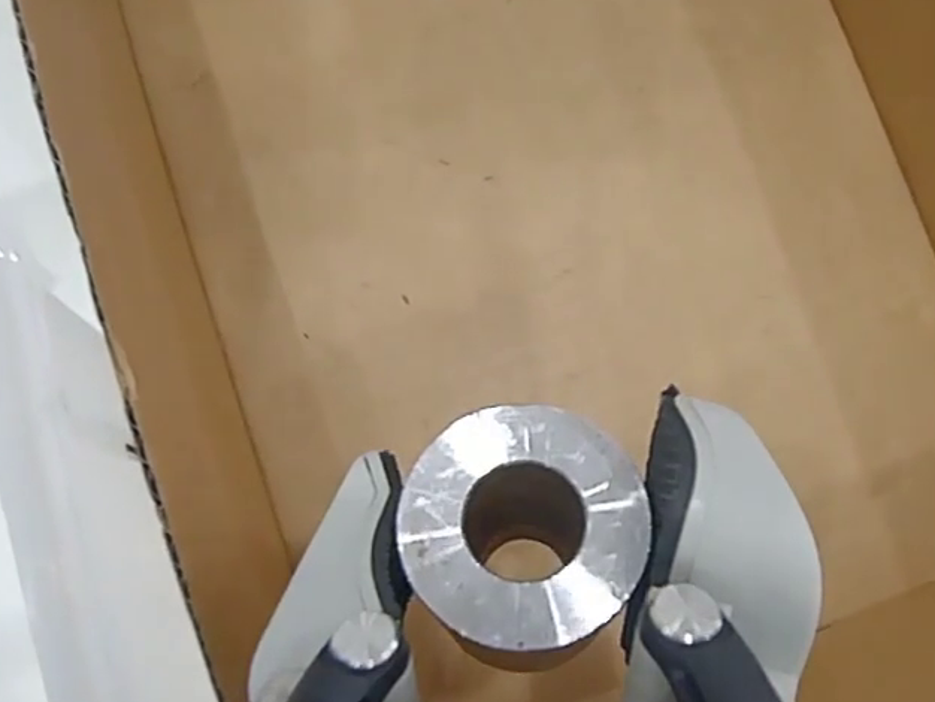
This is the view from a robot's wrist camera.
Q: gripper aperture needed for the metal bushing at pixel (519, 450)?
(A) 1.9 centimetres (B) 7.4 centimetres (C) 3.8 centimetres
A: C
